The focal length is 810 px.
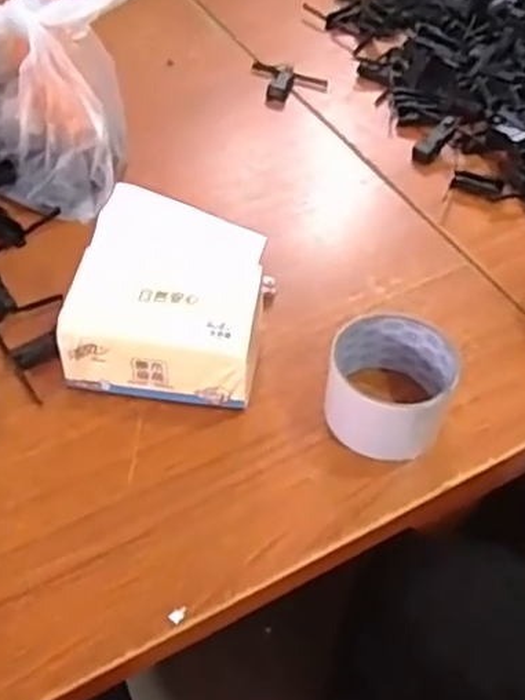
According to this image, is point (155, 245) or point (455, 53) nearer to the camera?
point (155, 245)

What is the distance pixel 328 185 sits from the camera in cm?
74.6

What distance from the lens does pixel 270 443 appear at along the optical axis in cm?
56.4

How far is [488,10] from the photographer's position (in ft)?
2.780

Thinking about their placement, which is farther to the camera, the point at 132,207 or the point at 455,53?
the point at 455,53

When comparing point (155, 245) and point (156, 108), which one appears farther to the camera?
point (156, 108)

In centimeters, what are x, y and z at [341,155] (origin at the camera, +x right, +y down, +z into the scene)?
(7.5, -18.9, 77.2)

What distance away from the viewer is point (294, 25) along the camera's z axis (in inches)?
35.80

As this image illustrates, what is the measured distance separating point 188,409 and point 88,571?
0.133m

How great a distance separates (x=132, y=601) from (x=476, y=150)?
52.5cm

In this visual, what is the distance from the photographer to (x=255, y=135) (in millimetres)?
790

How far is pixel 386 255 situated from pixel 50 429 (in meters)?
0.313

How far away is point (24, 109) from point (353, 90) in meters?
0.346

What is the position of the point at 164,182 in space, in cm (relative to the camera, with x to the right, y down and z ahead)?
(-9.1, -15.6, 73.6)

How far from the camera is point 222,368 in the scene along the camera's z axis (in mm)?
542

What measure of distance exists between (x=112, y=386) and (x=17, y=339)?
9.0 centimetres

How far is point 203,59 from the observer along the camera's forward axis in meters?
0.858

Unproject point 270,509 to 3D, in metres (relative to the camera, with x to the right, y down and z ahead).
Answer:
(0.005, 0.103, 0.535)

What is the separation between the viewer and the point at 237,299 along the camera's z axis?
0.539m

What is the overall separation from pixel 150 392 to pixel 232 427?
6.5 cm

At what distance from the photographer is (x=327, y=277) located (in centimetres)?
67.0
